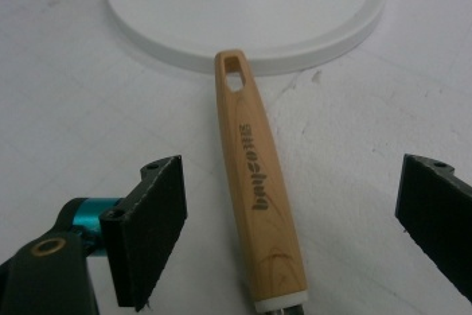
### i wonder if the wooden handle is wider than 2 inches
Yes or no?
no

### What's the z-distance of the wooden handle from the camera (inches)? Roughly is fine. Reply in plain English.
The wooden handle is at a depth of 4 inches.

